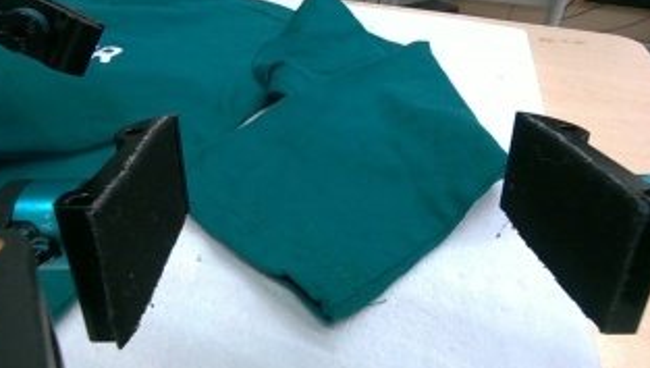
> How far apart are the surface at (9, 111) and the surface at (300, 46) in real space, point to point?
18 cm
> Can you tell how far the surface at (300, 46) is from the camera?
31 cm
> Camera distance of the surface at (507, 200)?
12 cm
